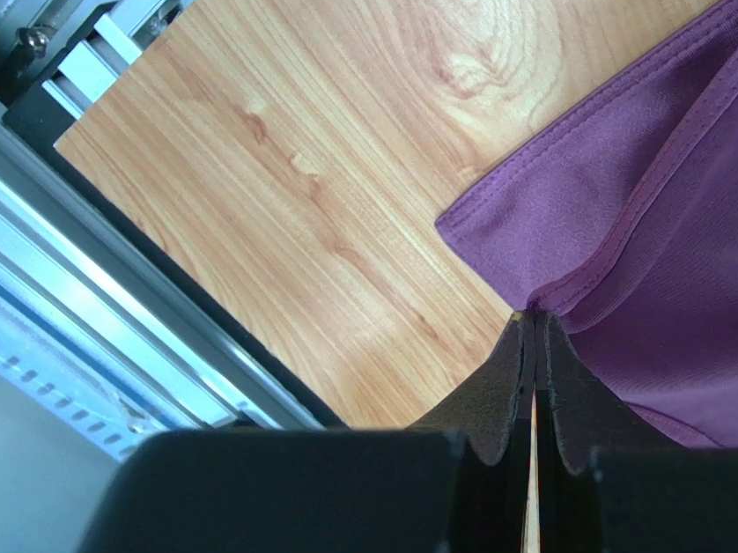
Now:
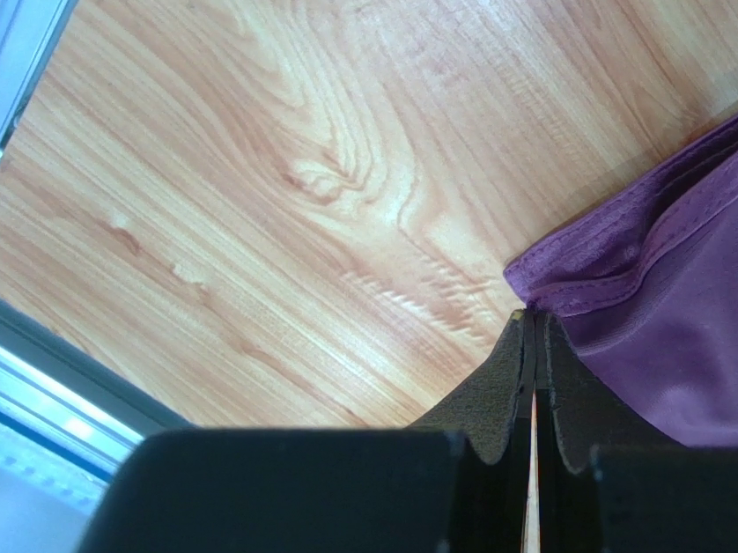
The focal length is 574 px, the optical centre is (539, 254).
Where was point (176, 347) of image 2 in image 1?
[265, 244]
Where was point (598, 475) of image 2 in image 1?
on the gripper
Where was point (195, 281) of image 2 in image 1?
[310, 172]
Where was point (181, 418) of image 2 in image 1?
[239, 326]
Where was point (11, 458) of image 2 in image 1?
[32, 372]
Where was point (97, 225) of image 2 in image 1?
[230, 110]
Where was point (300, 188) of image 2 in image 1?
[447, 82]
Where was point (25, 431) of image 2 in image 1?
[61, 340]
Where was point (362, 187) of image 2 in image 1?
[506, 83]
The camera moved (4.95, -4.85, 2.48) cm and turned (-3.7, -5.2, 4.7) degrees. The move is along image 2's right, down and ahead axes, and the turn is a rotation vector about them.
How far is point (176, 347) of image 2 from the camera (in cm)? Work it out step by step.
In image 1: (265, 244)
Lens distortion: small
Corrected for the turn = (265, 244) rotated by (3.7, 5.2, -4.7) degrees = (325, 228)
Shift in x = 325 - 176 = 149 px
Pixels from centre = 325 - 539 = -214 px
Depth = (focal length × move right - pixels from centre × move ahead) / shift = (574 × 4.95 - (-214) × 2.48) / 149 = (2841.3 - (-530.72)) / 149 = 3372.02 / 149 = 22.6 cm
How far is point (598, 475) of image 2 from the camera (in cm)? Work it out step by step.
In image 1: it moves with the camera, so can't triangulate
Depth ≈ 3.3 cm
